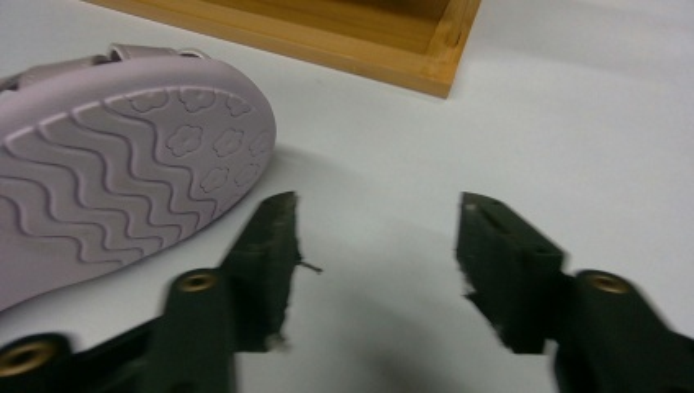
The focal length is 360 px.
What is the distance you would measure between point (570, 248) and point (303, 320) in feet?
0.350

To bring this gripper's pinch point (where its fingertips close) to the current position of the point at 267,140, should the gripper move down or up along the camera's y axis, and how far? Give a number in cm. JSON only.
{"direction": "up", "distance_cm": 2.7}

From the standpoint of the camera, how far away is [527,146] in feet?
0.563

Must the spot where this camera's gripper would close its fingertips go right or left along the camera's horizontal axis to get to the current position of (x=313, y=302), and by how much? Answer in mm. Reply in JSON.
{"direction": "left", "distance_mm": 20}

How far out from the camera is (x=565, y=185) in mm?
158

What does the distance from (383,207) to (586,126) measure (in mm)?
120

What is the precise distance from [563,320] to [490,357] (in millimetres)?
56

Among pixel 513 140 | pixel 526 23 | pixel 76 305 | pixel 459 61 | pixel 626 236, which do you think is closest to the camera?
pixel 76 305

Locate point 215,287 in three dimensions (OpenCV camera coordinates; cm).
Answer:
(-2.4, 1.7, 6.4)

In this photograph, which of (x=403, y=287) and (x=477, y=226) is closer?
(x=477, y=226)

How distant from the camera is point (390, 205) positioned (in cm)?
14.9

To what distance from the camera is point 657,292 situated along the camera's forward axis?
0.130m

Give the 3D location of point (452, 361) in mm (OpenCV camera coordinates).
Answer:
(34, 53, 114)

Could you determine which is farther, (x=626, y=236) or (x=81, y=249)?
(x=626, y=236)

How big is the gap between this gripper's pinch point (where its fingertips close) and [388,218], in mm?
34

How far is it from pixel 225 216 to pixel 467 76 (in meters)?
0.154

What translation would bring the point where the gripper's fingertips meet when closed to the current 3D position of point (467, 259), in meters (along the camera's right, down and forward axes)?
(0.023, 0.010, -0.019)

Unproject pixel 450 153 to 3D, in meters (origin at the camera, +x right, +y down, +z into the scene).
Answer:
(0.049, -0.020, 0.168)

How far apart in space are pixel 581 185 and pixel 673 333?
12.1 cm

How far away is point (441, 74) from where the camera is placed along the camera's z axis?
189 mm

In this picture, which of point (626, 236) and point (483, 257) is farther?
point (626, 236)

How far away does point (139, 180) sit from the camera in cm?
10.4

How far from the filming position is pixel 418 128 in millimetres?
177

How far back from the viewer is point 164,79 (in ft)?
0.304

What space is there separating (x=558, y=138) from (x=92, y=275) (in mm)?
207

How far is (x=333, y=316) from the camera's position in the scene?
0.122 m

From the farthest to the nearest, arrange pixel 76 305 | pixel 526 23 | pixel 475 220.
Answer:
pixel 526 23, pixel 76 305, pixel 475 220
